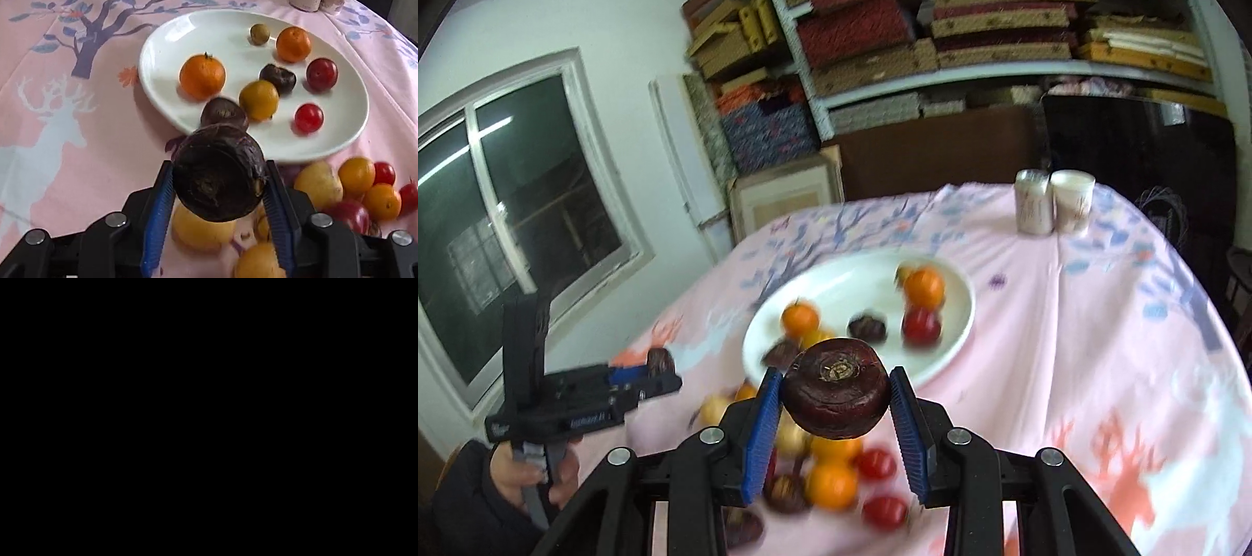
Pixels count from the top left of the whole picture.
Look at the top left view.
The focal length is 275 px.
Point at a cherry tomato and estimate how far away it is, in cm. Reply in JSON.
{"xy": [309, 118], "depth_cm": 24.9}
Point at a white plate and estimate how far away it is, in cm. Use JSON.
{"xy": [177, 30], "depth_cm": 33.3}
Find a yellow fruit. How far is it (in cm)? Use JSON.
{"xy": [258, 99], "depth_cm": 24.8}
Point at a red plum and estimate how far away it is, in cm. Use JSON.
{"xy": [321, 74], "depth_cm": 29.7}
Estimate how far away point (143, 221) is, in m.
0.079
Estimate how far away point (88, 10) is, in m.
0.411
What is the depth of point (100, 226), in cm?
7.1
